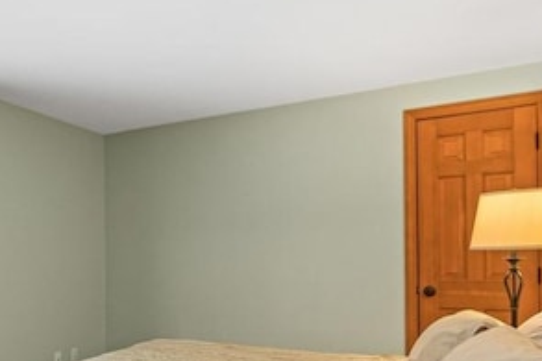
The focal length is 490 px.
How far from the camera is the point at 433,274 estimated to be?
3.48m

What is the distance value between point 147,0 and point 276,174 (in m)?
1.87

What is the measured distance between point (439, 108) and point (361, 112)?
1.61 feet

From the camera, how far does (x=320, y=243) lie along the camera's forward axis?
147 inches

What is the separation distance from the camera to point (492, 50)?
130 inches

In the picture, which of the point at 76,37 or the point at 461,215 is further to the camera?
the point at 461,215

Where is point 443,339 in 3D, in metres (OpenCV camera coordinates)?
(0.63, 0.61, 1.94)

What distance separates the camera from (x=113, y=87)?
11.1 ft

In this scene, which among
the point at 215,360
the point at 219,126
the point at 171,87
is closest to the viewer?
the point at 215,360

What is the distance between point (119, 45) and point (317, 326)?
236cm

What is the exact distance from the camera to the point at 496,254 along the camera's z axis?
3.38 m

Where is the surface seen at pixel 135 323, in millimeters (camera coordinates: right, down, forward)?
(-1221, 1288, 4140)

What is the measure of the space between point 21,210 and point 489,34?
326 cm

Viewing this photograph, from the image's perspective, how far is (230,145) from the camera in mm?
4096

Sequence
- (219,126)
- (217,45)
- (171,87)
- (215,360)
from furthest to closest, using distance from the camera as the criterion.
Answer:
(219,126)
(171,87)
(217,45)
(215,360)

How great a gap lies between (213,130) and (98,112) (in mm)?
954

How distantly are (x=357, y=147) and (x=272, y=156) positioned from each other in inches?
24.9

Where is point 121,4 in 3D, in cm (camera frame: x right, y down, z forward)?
(-73, -82, 236)

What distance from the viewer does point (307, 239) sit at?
377 centimetres

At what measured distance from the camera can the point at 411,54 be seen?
10.6ft

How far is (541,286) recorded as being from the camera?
3.27 m

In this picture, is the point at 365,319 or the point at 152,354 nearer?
the point at 152,354
